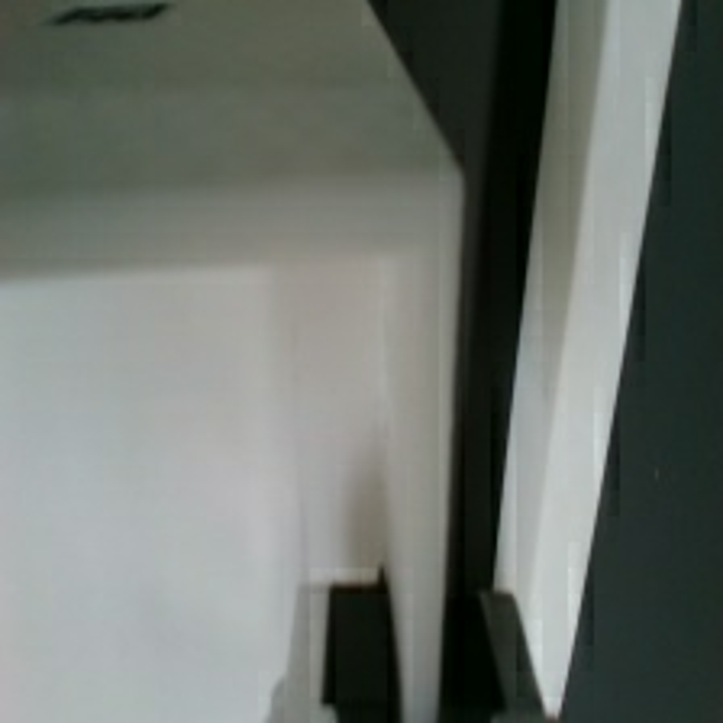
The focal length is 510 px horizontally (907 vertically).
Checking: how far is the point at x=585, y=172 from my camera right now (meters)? 0.150 m.
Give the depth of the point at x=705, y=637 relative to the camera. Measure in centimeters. 24.5 cm.
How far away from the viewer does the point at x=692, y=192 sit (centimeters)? 18.5 cm.
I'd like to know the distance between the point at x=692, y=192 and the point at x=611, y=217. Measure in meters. 0.057 m.
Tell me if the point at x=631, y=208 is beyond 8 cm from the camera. Yes.
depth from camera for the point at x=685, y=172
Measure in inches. 7.2 in.
